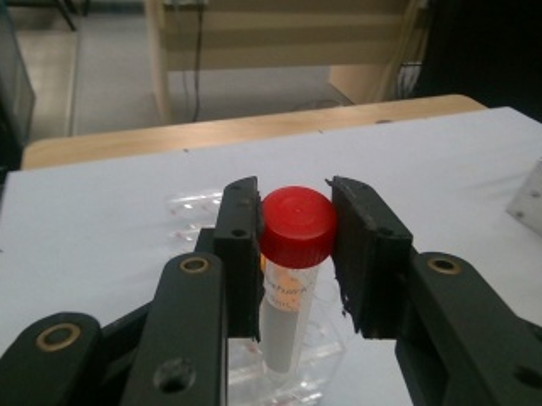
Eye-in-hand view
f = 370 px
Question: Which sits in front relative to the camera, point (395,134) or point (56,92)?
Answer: Point (395,134)

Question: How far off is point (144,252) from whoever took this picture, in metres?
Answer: 0.337 metres

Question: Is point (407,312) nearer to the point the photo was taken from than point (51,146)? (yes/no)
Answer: Yes

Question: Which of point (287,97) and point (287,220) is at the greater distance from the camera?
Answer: Point (287,97)

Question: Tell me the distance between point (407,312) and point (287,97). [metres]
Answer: 2.226 metres

